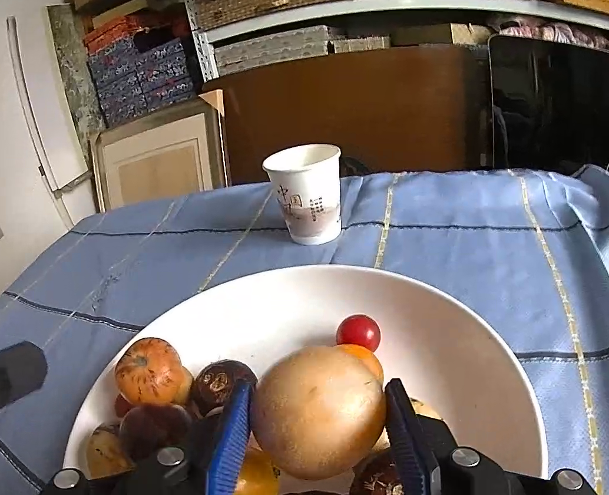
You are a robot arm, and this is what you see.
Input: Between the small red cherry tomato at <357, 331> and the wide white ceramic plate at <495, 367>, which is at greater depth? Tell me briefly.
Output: The small red cherry tomato.
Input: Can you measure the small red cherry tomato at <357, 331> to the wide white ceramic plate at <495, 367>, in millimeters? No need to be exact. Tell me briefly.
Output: Best guess: 84 millimetres.
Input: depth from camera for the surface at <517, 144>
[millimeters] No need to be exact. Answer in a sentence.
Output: The surface at <517, 144> sits about 901 millimetres away.
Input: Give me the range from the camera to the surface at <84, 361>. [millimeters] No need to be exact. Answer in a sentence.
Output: I'd estimate 274 millimetres.
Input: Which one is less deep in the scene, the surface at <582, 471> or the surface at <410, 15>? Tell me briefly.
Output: Going with the surface at <582, 471>.
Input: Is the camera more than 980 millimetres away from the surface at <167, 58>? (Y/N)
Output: Y
